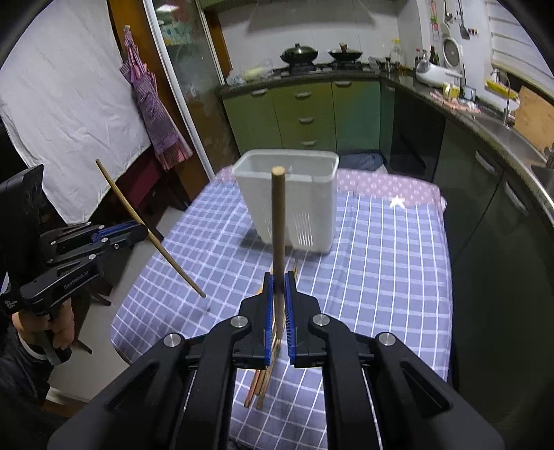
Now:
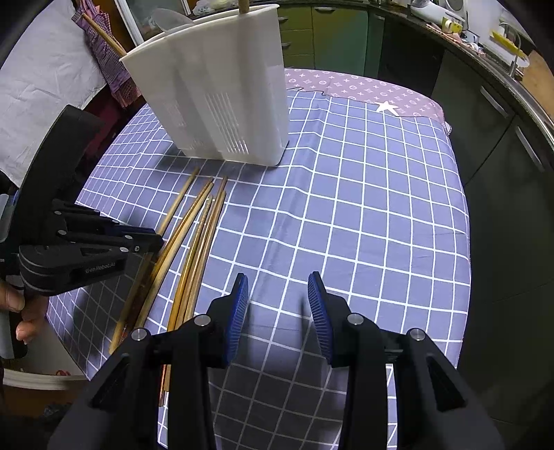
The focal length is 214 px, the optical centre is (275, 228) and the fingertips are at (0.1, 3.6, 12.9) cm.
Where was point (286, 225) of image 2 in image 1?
[336, 291]
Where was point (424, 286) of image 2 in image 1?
[416, 336]
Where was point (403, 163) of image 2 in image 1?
[406, 247]
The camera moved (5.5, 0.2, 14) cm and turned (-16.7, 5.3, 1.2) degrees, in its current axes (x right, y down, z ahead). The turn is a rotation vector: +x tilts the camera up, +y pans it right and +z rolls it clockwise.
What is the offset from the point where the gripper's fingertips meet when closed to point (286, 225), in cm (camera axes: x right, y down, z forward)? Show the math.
Match in image 1: (336, 291)
Lens distortion: too large to triangulate
Estimated depth ≈ 19.0 cm
Right of the camera = (x − centre x) × depth ÷ focal length = (286 − 275) × 19.0 ÷ 214 = 1.0 cm
Down from the camera = (y − centre y) × depth ÷ focal length = (225 − 228) × 19.0 ÷ 214 = -0.3 cm
From the fingertips = (right, down, depth) − fingertips = (1.0, -0.3, 19.0) − (0.1, 3.6, 12.9) = (0.9, -3.9, 6.1) cm
If I closed now, would that point be between the fingertips? no
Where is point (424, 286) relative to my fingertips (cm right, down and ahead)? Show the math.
Match in image 1: (416, 336)
Lens distortion: too large to triangulate
Estimated depth ≈ 14.9 cm
Right of the camera ≈ 13.1 cm
Down from the camera ≈ 5.1 cm
From the fingertips = (right, down, depth) − fingertips = (13.1, 5.1, 14.9) − (0.1, 3.6, 12.9) = (13.0, 1.5, 2.0) cm
If I closed now, would that point be between the fingertips? no
